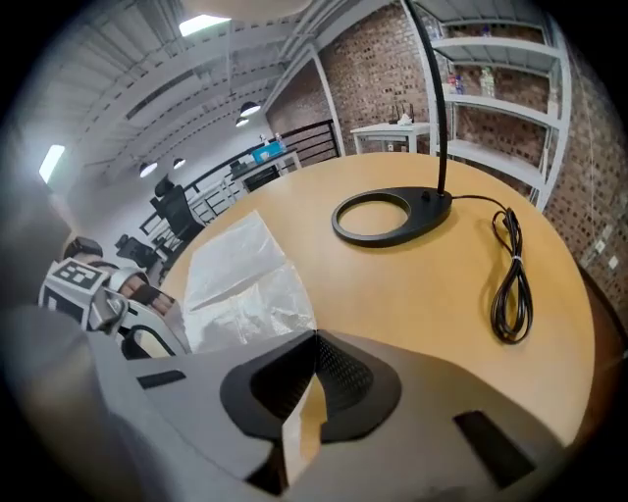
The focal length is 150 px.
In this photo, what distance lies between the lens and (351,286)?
6.53 inches

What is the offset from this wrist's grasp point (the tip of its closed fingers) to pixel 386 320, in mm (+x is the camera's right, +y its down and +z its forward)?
(75, 12, 23)

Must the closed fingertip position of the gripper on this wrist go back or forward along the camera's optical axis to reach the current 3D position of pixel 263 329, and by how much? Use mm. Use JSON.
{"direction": "forward", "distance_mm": 45}

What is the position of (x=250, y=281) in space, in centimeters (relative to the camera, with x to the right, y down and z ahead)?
(-9.8, 4.3, 21.1)

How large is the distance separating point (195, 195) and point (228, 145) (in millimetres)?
3527

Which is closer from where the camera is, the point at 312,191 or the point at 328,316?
the point at 328,316

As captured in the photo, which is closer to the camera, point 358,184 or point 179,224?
point 358,184

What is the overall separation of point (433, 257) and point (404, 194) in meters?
0.130

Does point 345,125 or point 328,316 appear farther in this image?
point 345,125

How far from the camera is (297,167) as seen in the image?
156.6 cm

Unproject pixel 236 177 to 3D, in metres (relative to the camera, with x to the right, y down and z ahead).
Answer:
(-0.824, -0.792, 1.342)

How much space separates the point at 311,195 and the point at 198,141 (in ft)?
18.864

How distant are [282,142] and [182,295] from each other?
180.0 cm

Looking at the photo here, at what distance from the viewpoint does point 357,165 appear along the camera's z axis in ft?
1.457

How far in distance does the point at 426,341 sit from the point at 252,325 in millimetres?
181

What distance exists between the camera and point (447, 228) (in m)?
0.173

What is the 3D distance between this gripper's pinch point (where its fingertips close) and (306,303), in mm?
60

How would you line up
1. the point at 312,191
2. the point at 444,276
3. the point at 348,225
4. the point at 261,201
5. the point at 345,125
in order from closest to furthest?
the point at 444,276, the point at 348,225, the point at 312,191, the point at 261,201, the point at 345,125

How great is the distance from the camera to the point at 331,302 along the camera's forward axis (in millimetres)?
160

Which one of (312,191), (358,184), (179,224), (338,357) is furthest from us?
(179,224)

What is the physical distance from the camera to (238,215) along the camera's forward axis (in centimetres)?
44.4

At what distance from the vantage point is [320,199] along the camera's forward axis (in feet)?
1.115

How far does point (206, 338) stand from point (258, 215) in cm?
32.1

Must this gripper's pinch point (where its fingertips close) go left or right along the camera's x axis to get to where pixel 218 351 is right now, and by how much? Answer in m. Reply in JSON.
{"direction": "left", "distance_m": 0.114}

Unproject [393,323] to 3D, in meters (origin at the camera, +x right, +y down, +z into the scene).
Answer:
(0.075, 0.067, 0.125)

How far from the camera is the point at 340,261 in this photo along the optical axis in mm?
197

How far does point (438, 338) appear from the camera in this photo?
0.328ft
